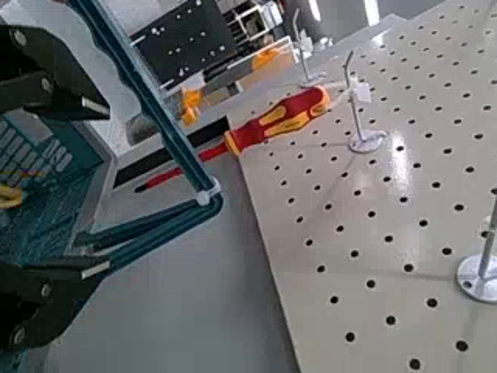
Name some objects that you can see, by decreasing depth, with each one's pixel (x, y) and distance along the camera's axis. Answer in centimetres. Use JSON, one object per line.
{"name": "black pegboard", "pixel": [194, 36], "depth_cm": 397.8}
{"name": "yellow object", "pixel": [191, 100], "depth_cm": 45.3}
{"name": "yellow object", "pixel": [264, 56], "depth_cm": 44.3}
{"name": "yellow object", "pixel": [278, 112], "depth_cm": 29.5}
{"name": "yellow object", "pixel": [295, 123], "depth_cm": 29.5}
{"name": "red yellow screwdriver", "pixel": [291, 114], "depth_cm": 29.2}

